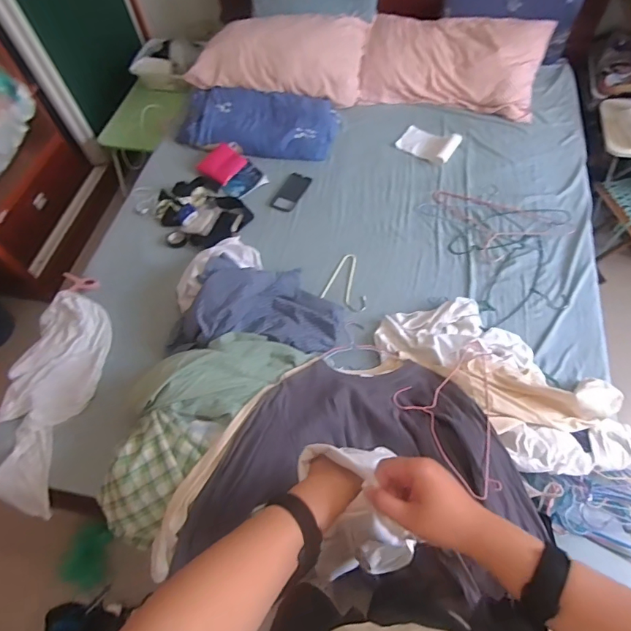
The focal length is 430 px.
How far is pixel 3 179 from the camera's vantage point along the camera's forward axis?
1.678 meters

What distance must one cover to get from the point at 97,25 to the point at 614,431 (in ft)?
7.668

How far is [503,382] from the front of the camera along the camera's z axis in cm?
96.2

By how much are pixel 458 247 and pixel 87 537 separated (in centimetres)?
136.7

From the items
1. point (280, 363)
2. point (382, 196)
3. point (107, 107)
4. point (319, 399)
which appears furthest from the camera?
point (107, 107)

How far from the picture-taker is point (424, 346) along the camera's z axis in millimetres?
1074

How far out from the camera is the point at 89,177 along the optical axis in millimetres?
2034

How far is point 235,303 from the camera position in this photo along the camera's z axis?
109.5cm

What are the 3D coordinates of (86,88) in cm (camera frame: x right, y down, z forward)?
(-94.1, -93.6, 182.9)

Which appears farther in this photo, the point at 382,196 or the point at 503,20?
the point at 503,20

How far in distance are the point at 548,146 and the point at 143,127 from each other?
1.506 m

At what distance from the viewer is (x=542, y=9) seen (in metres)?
1.581

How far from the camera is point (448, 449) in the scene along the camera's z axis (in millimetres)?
888

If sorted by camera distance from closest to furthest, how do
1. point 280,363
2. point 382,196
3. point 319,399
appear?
point 319,399 → point 280,363 → point 382,196

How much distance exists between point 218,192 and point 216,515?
0.998 metres

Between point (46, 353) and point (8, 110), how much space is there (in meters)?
1.118

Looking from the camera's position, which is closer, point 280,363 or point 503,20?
point 280,363

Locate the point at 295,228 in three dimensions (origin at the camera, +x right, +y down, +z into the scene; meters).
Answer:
(-0.063, -0.273, 1.358)

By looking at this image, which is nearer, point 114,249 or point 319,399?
point 319,399

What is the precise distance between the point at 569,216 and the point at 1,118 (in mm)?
2029

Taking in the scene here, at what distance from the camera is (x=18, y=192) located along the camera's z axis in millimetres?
1733

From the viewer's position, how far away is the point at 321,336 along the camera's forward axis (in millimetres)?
1116

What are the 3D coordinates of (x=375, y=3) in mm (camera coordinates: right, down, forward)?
(241, -1248, 1708)
